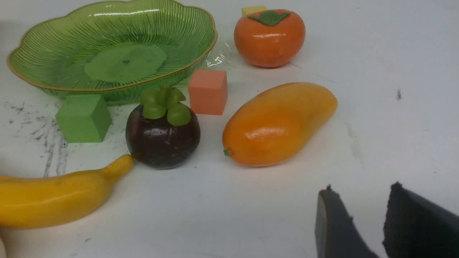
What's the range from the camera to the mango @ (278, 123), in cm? Maybe 28.0 centimeters.
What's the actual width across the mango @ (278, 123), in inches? Looks like 2.6 inches.
